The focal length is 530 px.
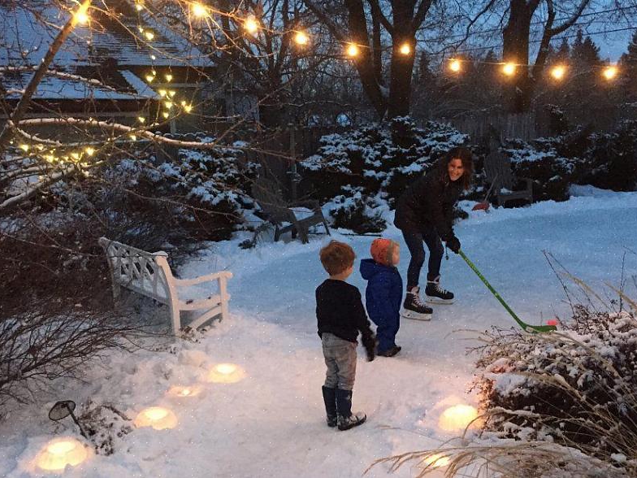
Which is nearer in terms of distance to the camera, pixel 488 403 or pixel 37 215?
pixel 488 403

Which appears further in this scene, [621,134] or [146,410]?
[621,134]

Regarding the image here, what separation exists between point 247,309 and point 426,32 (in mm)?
13080

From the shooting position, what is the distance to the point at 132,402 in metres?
3.58

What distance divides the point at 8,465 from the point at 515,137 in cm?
1355

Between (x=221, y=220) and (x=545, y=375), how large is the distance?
7.72 meters

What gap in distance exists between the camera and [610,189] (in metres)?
14.4

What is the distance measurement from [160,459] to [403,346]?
7.60 feet

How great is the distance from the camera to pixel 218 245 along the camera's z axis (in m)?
8.84

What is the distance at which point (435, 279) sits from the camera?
5.80 meters

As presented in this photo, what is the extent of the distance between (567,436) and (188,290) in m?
4.26

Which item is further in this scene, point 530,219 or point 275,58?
point 275,58

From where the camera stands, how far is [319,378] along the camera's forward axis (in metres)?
3.99

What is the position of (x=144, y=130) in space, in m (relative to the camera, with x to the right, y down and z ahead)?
(-1.20, -0.75, 3.66)

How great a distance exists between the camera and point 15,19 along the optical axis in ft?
12.6

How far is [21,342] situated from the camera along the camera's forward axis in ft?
11.6

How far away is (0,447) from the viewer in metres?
3.03

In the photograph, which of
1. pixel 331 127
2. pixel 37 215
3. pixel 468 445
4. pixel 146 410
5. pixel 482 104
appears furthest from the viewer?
pixel 482 104

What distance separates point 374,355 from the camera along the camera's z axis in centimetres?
340

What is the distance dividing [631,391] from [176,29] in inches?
156

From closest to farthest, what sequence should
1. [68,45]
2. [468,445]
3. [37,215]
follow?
1. [468,445]
2. [68,45]
3. [37,215]

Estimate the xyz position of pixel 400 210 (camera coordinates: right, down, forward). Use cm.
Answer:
(86, -29, 544)

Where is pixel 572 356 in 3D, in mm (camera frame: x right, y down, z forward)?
(1335, 617, 2725)
